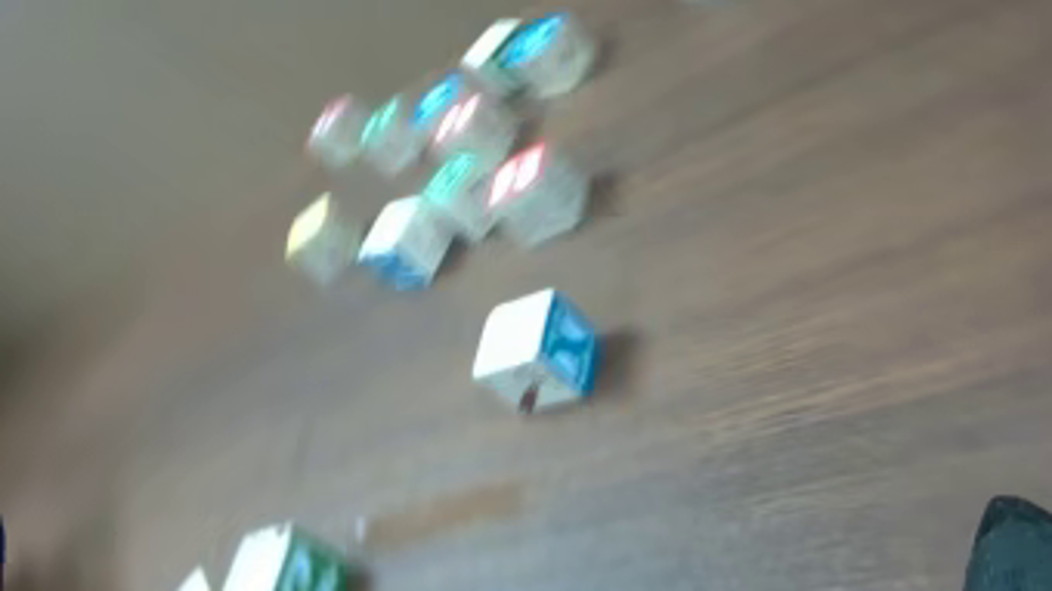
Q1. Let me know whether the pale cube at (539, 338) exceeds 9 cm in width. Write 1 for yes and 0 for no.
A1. 0

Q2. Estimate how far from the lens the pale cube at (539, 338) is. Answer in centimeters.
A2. 34.9

